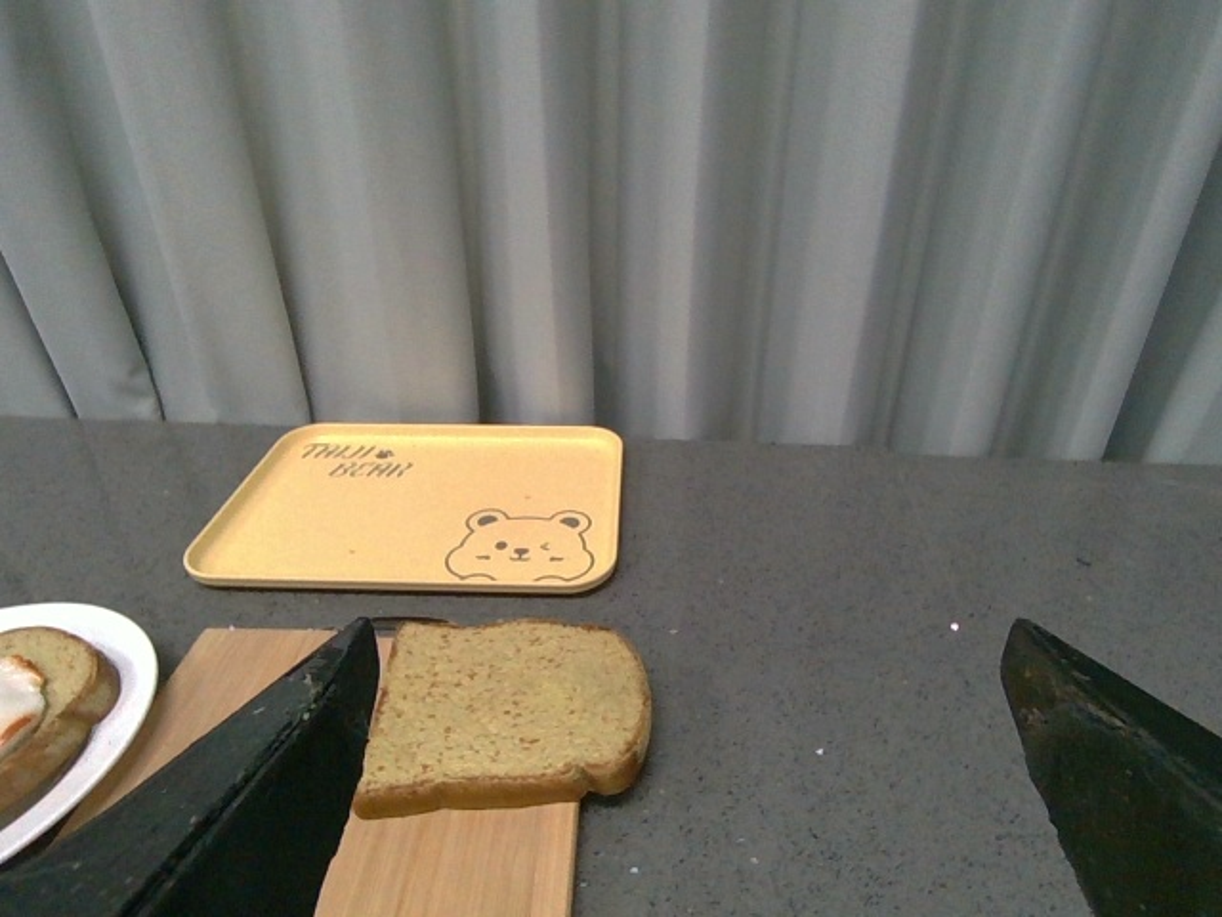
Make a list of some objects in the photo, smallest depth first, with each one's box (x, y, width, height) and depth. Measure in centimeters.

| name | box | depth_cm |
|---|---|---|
| wooden cutting board | [65, 629, 514, 288] | 34.0 |
| brown bread slice | [0, 627, 120, 189] | 38.0 |
| brown bread slice | [353, 619, 298, 199] | 39.1 |
| white plate | [0, 602, 158, 262] | 43.5 |
| yellow tray | [183, 424, 439, 168] | 61.6 |
| gray curtain | [0, 0, 1222, 462] | 63.8 |

